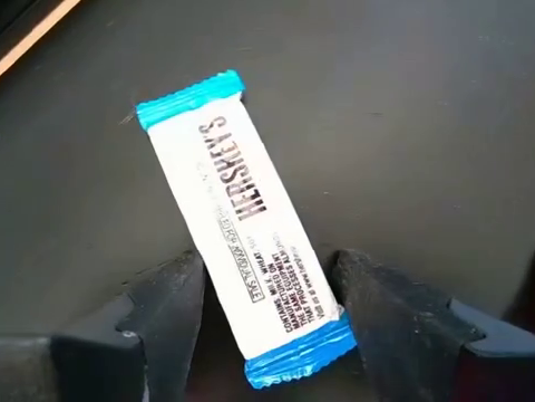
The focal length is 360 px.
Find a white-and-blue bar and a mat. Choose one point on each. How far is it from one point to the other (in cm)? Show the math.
White-and-blue bar: pixel (245, 223), depth ≈ 9.6 cm
Mat: pixel (39, 212), depth ≈ 10.1 cm
Gap in the image plane ≈ 5.8 cm
Depth gap = 10.1 - 9.6 = 0.5 cm
Straight-line distance = √(gap in the image plane² + depth gap²) = √(5.8² + 0.5²) = 5.8 cm
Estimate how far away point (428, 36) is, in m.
0.102
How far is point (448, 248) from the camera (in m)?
0.097
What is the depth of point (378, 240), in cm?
9.8
